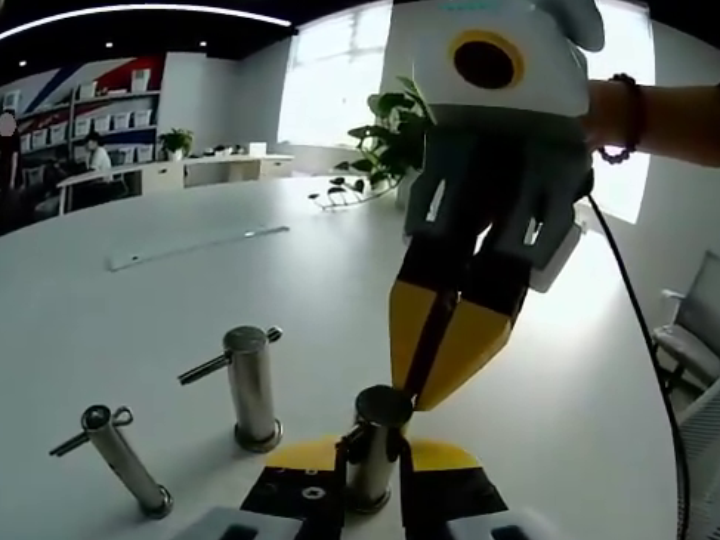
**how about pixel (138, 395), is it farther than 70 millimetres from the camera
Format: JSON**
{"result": true}

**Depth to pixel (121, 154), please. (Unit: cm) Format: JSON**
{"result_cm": 365.2}

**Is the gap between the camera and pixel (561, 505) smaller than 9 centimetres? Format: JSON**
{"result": false}

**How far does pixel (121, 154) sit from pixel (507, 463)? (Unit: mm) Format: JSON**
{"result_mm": 5578}

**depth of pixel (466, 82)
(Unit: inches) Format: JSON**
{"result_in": 4.1}

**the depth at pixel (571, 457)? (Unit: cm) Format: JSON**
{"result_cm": 13.9}

